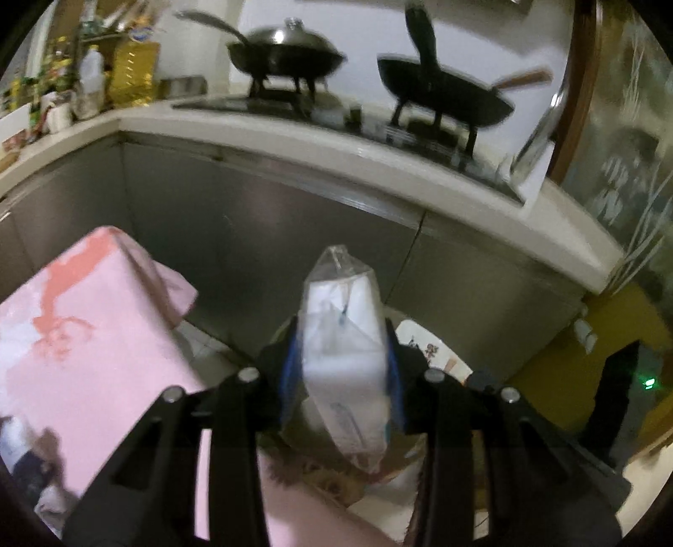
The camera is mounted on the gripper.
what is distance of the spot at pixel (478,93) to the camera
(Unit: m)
Somewhere near 0.324 m.
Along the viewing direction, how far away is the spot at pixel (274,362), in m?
Close to 0.080 m.
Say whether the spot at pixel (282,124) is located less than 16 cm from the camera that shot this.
No
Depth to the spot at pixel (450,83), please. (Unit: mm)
Depth: 321 mm.
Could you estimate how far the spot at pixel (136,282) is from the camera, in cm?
Around 21.3 cm.
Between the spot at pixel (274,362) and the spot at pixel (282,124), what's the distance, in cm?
About 37.3 cm, straight-line.
